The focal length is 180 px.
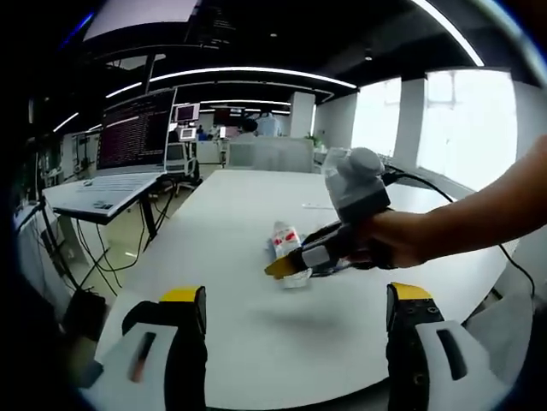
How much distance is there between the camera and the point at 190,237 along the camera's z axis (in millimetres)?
404

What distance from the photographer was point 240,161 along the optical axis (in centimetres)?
131.1

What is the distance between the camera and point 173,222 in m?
0.46

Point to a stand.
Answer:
[107,184]

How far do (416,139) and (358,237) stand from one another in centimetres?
318.9

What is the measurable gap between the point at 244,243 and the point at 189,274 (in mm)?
156

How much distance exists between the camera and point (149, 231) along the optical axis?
1.721 ft

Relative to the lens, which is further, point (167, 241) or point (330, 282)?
point (167, 241)

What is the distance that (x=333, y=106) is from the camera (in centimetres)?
506.9

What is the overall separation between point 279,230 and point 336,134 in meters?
5.43

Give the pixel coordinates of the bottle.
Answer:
[286,248]

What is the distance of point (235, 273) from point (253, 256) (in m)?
0.06

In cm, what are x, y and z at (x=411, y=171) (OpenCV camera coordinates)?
(204.1, -67.0, 251.8)

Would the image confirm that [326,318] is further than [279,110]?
No

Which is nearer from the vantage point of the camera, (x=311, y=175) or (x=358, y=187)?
(x=358, y=187)

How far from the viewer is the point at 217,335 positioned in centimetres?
19.7

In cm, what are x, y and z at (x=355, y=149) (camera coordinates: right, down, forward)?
(7.1, -6.9, 18.4)

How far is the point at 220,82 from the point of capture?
3919mm

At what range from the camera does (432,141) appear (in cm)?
204.5
